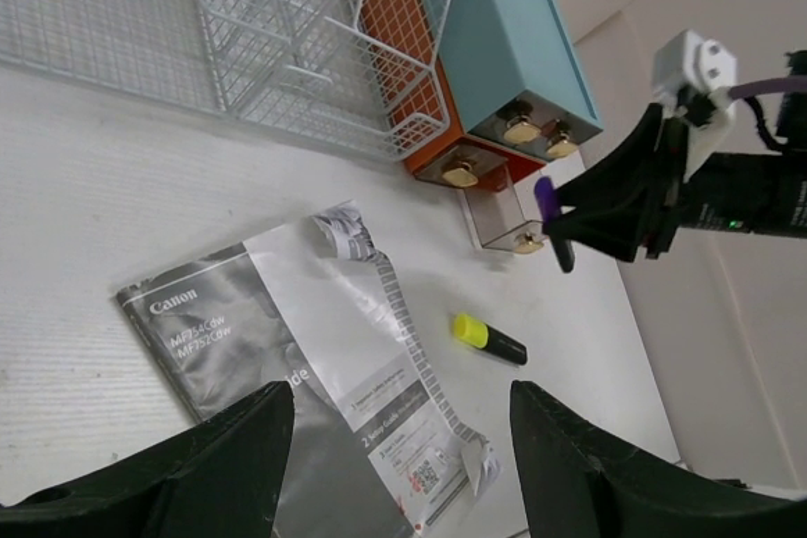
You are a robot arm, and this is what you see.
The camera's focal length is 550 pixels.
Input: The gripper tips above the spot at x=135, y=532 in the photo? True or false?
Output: True
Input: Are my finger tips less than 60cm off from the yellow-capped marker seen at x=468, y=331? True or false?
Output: True
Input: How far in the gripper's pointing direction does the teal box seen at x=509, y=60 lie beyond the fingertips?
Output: 39.1cm
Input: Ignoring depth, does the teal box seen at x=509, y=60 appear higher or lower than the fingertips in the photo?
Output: Higher
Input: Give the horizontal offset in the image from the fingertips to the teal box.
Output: Right 8.4cm
